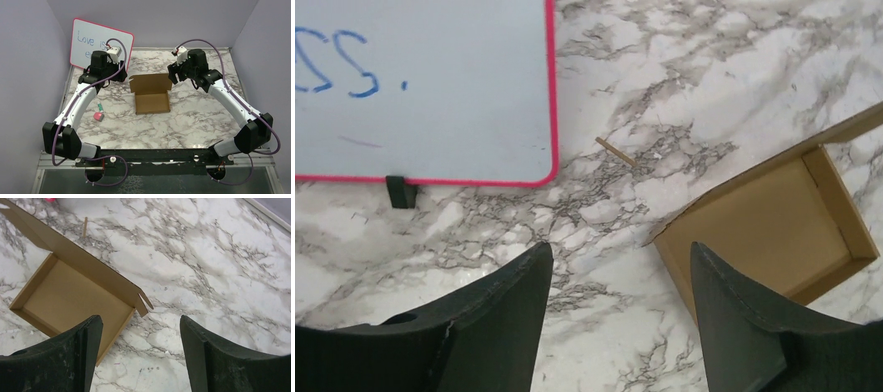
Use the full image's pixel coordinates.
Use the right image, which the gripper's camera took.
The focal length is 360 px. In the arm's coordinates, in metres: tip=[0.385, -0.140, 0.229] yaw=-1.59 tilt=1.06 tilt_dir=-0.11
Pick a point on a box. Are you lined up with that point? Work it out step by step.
Box: pixel (774, 221)
Where the gripper would land if lowered straight down: (596, 262)
Gap right in the picture ~ 0.189 m
Gap up in the picture ~ 0.043 m
Picture right, in the arm's axes = (cos(yaw), sin(yaw)) = (cos(-1.59), sin(-1.59)) = (-0.019, -1.000)
Picture up, in the arm's axes = (-sin(yaw), cos(yaw)) = (1.000, -0.019)
Move = gap right * picture right + gap up * picture up = 0.189 * (-0.019, -1.000) + 0.043 * (1.000, -0.019) = (0.039, -0.190) m
Target = tip + move = (0.385, -0.140) + (0.039, -0.190) = (0.424, -0.330) m
Length of the move = sqrt(0.039**2 + (-0.190)**2) = 0.194 m
Lined up (within 0.02 m)? 0.194 >= 0.02, so no
